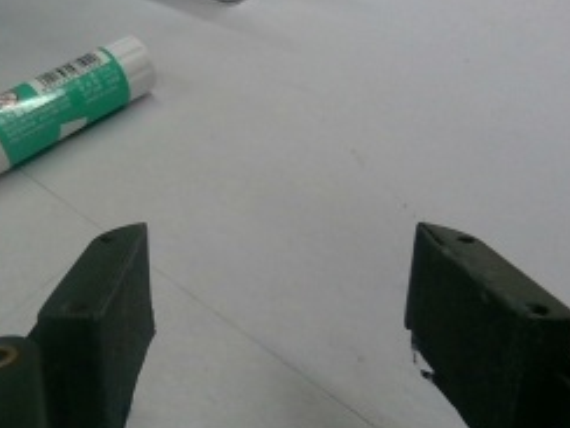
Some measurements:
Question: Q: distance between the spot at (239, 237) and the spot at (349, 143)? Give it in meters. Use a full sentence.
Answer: The segment joining the spot at (239, 237) and the spot at (349, 143) has a length of 0.063m.

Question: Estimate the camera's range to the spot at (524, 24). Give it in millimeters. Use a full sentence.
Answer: The depth of the spot at (524, 24) is 268mm.

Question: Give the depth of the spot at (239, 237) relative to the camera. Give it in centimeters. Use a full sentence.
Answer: The spot at (239, 237) lies at roughly 17.1cm from the camera.

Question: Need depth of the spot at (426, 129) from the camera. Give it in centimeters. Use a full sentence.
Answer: The depth of the spot at (426, 129) is 21.1cm.

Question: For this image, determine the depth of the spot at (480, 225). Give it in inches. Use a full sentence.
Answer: The distance between the lens and the spot at (480, 225) is 7.0in.

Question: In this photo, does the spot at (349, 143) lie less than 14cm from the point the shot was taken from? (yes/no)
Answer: No.

